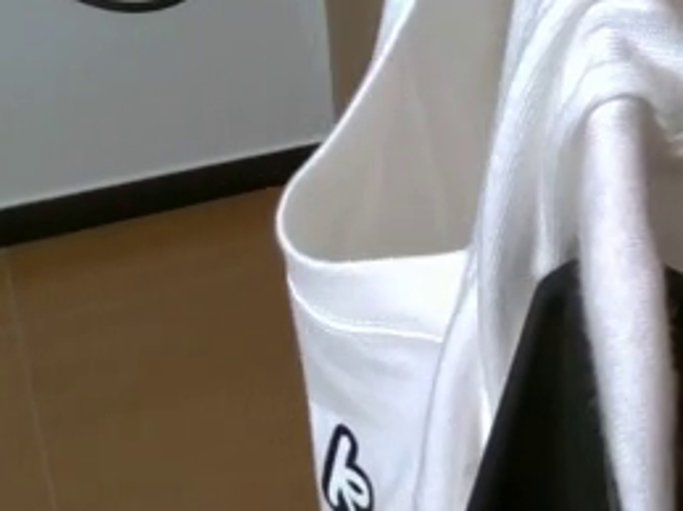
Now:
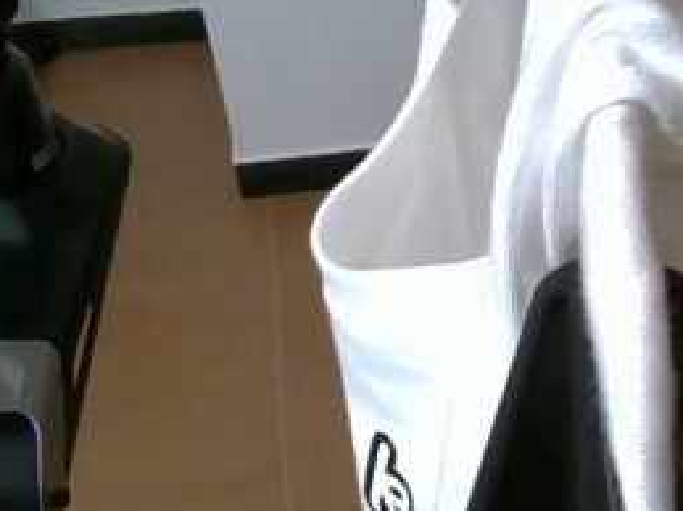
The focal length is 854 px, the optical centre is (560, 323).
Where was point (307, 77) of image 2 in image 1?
[23, 116]
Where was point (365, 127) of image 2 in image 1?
[99, 163]
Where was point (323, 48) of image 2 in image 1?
[37, 83]
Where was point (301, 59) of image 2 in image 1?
[13, 97]
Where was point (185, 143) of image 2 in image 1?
out of view
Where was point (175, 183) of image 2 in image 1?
out of view
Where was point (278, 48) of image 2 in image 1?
out of view
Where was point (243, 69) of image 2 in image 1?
out of view
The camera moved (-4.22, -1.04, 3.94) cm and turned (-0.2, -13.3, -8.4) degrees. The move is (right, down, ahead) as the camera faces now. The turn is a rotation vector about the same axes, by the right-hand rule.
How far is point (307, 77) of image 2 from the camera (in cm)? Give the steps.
Same point in image 1: (23, 116)
Lens distortion: too large to triangulate
Depth ~ 181.8 cm
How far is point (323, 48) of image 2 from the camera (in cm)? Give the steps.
Same point in image 1: (37, 83)
Lens distortion: too large to triangulate
Depth ~ 178.4 cm
